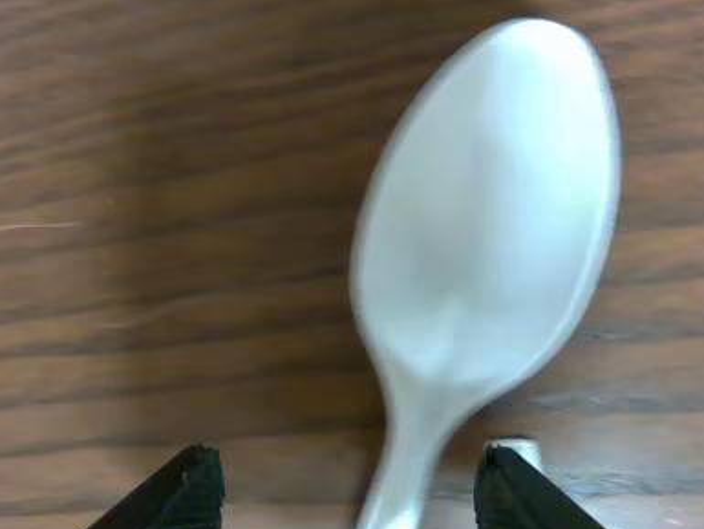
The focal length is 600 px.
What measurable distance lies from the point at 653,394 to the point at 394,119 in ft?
0.216

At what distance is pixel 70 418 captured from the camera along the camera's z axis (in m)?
0.115

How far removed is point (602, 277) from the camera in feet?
0.339

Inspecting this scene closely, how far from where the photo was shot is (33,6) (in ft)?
0.362

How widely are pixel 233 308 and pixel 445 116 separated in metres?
0.051

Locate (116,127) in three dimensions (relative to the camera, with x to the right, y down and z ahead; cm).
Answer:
(-4.4, -2.6, 11.0)

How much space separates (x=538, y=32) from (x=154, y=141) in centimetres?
7.0

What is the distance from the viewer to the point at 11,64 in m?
0.111

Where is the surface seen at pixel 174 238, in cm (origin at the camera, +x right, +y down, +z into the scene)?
(-3.3, -0.5, 11.0)

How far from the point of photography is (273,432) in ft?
0.363

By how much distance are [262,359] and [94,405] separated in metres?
0.035

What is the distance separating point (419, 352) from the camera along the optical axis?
104 millimetres

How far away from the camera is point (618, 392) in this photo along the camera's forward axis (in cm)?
10.4

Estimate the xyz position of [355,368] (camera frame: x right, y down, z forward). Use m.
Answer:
(0.001, 0.019, 0.108)

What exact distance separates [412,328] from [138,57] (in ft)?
0.231

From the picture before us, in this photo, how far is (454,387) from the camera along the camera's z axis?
0.104 metres

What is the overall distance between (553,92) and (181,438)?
0.298 ft

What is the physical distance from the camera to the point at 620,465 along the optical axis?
10.5 centimetres
